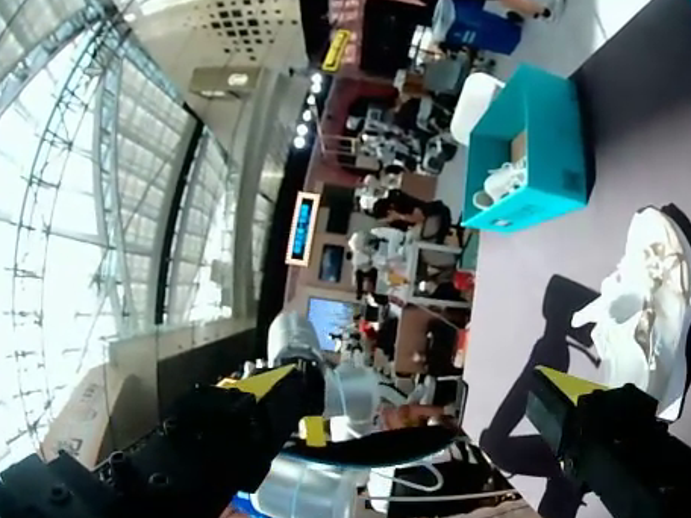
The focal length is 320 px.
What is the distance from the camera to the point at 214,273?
700.1cm

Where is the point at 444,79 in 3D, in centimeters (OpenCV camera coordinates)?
(118.3, -236.0, 355.0)

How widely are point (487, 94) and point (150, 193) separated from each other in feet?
19.708

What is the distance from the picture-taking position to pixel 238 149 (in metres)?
6.895

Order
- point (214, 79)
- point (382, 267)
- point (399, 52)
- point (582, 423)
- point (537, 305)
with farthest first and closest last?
point (214, 79)
point (399, 52)
point (382, 267)
point (537, 305)
point (582, 423)

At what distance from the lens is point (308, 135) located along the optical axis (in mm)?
7038

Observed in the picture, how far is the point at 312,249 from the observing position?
7.257 metres

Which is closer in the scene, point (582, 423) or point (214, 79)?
point (582, 423)

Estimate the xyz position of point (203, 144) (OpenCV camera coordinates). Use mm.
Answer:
(-3312, -2488, 6407)

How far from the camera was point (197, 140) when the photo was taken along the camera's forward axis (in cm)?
627.7

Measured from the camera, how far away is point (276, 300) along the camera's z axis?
760.5 centimetres

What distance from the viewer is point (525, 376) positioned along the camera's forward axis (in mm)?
608

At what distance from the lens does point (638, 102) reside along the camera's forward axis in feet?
0.997

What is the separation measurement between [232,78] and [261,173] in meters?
2.455

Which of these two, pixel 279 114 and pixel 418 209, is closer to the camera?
pixel 418 209

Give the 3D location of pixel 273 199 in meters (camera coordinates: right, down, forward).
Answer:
(-1.734, -1.383, 7.352)

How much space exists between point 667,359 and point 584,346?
23.8cm

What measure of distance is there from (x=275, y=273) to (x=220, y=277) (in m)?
1.339

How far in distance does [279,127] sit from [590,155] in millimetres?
7197

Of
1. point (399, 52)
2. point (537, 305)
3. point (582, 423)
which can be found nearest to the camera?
point (582, 423)

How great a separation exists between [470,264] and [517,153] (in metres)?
1.639

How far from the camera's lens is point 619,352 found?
26.2 centimetres
